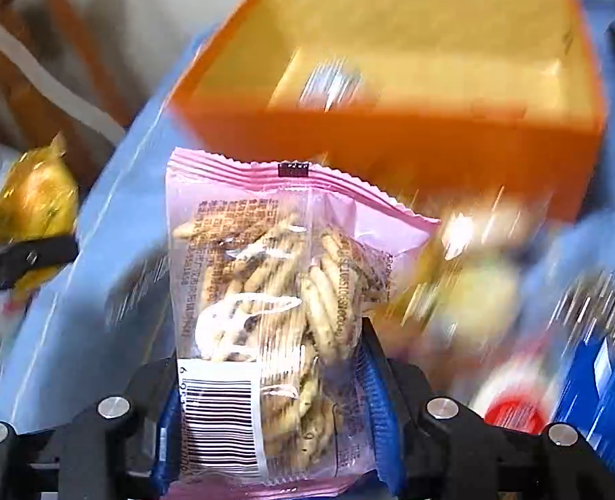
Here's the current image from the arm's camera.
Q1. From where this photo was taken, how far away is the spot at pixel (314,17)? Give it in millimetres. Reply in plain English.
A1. Seen from the camera, the spot at pixel (314,17) lies at a depth of 433 mm.

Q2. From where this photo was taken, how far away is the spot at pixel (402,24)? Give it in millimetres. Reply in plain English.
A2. Seen from the camera, the spot at pixel (402,24) lies at a depth of 403 mm.

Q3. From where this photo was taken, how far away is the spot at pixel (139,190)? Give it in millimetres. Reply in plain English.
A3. Seen from the camera, the spot at pixel (139,190) lies at a depth of 454 mm.

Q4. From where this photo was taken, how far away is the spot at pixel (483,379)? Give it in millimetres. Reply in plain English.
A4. Seen from the camera, the spot at pixel (483,379) lies at a depth of 214 mm.

